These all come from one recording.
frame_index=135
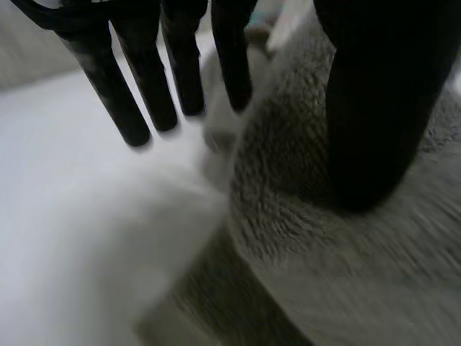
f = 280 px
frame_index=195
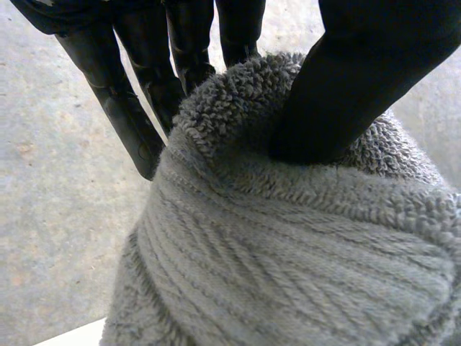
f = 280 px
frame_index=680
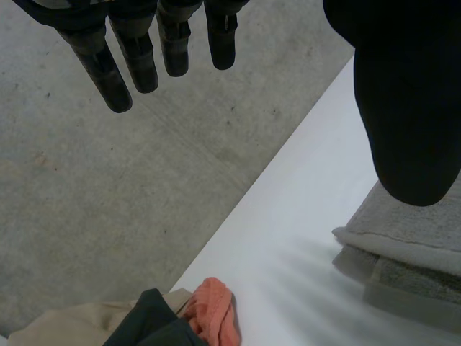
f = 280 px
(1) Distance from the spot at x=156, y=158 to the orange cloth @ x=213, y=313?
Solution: 414 mm
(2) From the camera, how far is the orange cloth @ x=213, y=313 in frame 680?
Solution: 359 mm
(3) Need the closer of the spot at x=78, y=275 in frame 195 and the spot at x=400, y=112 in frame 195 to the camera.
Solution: the spot at x=78, y=275 in frame 195
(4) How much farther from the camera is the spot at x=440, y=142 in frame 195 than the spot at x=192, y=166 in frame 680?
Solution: 590 mm
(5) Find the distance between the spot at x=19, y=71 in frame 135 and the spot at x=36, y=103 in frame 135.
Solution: 175 mm
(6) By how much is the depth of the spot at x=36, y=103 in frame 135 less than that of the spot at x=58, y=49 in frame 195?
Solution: 164 mm
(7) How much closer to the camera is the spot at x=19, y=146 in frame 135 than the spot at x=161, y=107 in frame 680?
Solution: 366 mm
